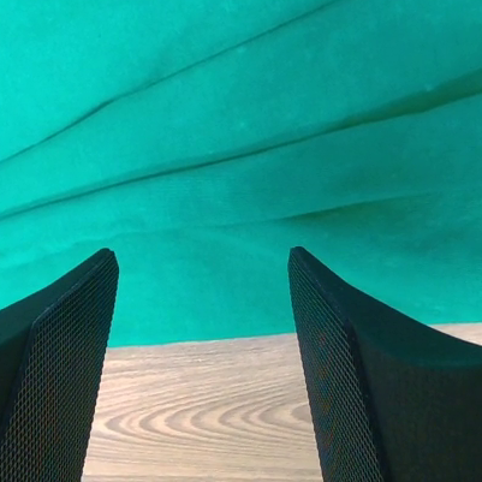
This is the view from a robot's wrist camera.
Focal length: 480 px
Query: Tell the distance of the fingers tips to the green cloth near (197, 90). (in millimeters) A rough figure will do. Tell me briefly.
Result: 81 millimeters from the fingertips.
